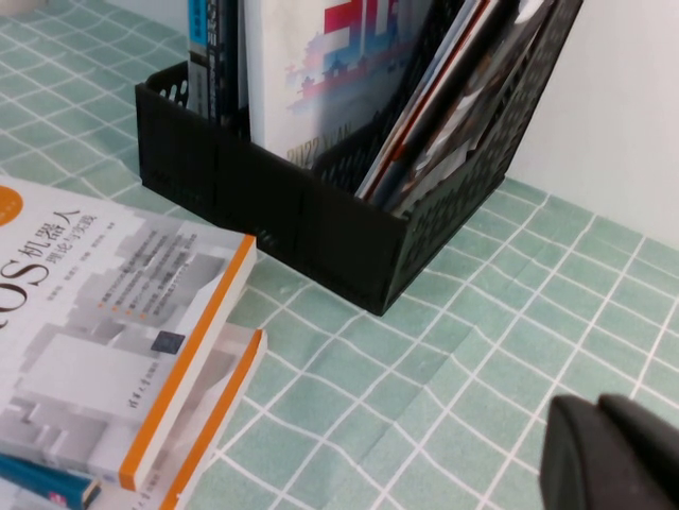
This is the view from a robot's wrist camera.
The table seen at [509, 320] further away than the surface at [637, 227]?
no

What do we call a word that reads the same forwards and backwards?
A palindrome

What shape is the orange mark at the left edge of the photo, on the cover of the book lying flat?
Round, like a circle

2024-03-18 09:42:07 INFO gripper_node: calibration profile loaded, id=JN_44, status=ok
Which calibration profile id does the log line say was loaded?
JN_44

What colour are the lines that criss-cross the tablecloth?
The lines are white.

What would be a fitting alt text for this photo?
Books lie on a checked green tablecloth beside a black holder filled with books and magazines.

